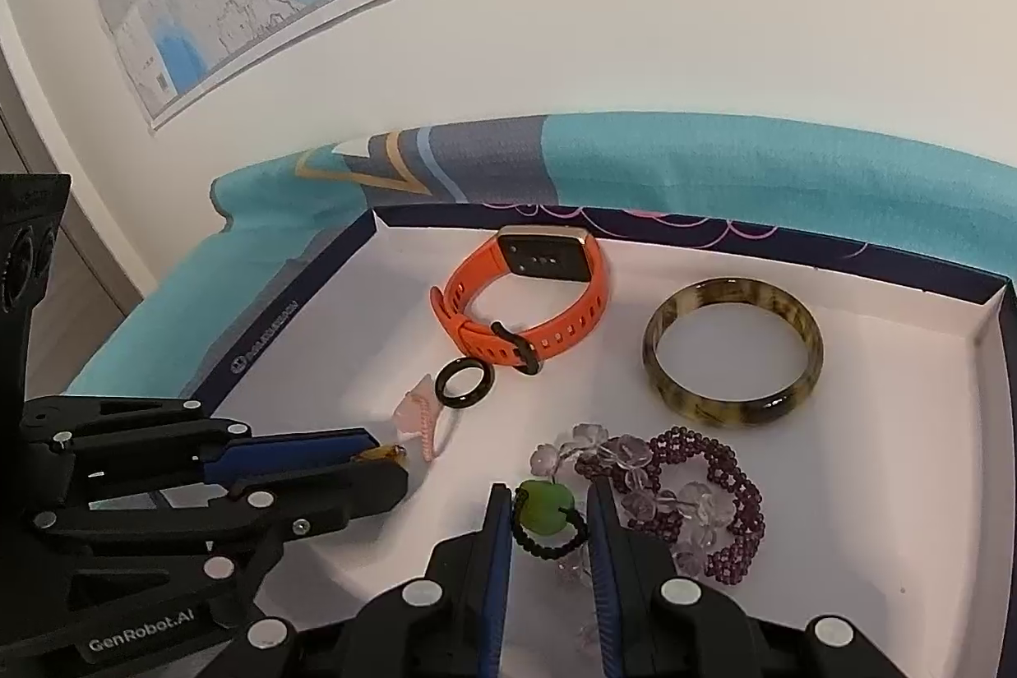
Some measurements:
In the real world, how wide is the orange watch? No need to be exact. Say it as you would aloud.
Answer: Sixty-six millimetres
How far away from the viewer does the orange watch sit? No need to be exact. Say it as you would aloud.
Answer: Two hundred millimetres
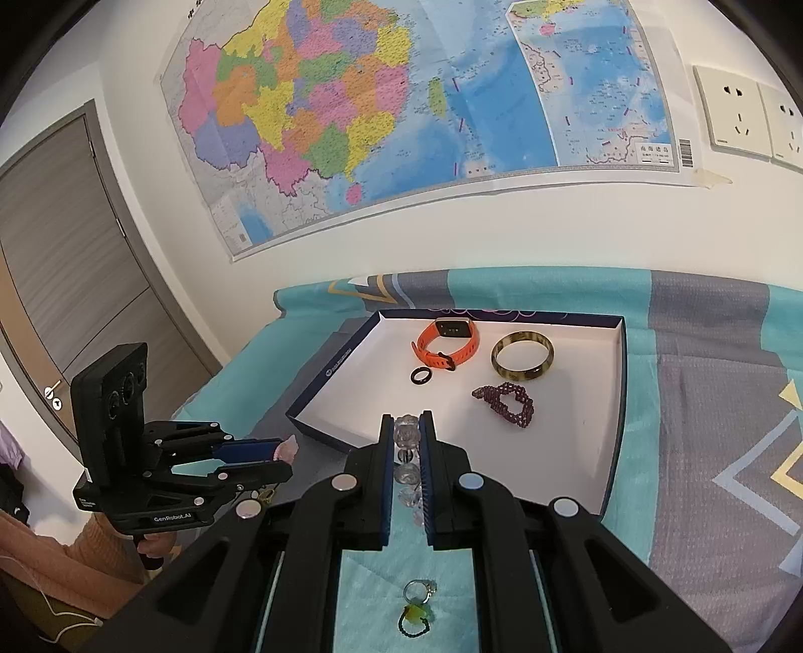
How far away from the viewer does the orange watch sit? No need to be exact. Say it as you would aloud.
Answer: Three hundred forty-four millimetres
